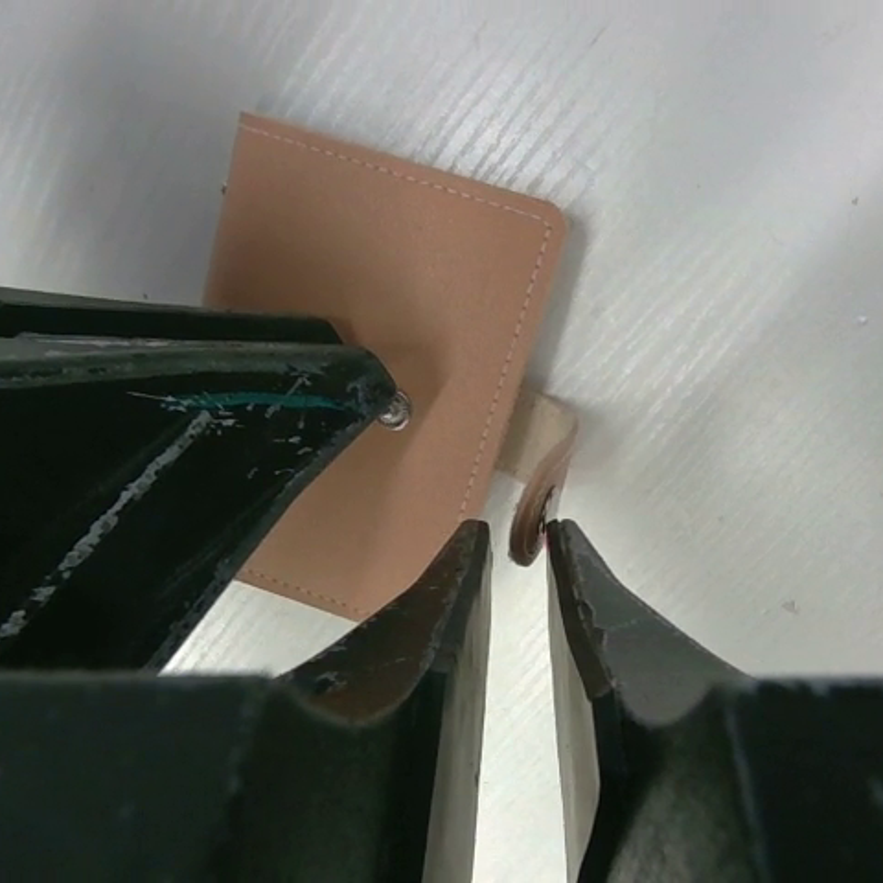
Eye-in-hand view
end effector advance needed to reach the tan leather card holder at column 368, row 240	6.0 cm.
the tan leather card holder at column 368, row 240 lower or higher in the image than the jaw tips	Higher.
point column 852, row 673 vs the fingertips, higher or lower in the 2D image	Lower.
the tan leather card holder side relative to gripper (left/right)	Left.
